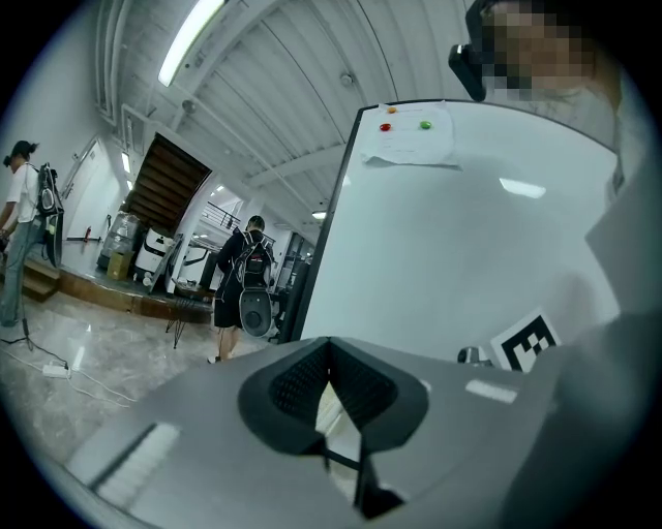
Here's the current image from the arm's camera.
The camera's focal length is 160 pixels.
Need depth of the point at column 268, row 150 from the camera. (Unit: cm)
It's roughly 182.8 cm from the lens.

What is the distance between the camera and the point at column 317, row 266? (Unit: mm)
Roughly 266 mm from the viewpoint.

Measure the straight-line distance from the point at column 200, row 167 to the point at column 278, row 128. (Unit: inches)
I get 70.8 in.

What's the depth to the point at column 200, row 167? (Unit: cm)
203.3 cm or so.

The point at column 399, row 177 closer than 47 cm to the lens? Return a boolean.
true

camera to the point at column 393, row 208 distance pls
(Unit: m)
0.233 m from the camera.

